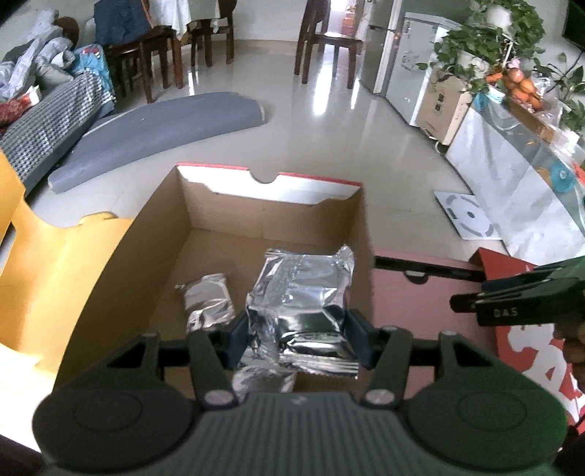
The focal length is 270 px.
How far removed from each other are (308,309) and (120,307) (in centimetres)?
20.7

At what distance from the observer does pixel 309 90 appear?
5.345 feet

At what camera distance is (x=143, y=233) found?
10.28 inches

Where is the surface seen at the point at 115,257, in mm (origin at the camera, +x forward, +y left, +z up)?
(214, 171, -5)

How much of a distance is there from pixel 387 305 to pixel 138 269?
30.5cm

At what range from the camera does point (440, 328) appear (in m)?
0.321

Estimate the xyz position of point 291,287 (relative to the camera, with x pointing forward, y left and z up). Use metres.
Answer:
(0.147, 0.004, -0.019)

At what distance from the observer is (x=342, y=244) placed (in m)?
0.376

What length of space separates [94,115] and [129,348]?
158.4 centimetres

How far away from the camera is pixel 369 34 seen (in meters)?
1.744

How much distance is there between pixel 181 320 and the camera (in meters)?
0.298

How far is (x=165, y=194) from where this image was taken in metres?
0.294

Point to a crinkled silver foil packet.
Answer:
(304, 297)

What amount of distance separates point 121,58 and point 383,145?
1.690 meters

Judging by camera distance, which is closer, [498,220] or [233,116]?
[498,220]

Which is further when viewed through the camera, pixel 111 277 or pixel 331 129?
pixel 331 129

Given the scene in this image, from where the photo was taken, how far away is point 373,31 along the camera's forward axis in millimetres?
1640

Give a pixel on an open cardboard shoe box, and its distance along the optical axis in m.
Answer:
(161,253), 0.308 m

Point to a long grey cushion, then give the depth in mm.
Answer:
(157, 128), 942 mm

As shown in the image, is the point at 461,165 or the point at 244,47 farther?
the point at 244,47
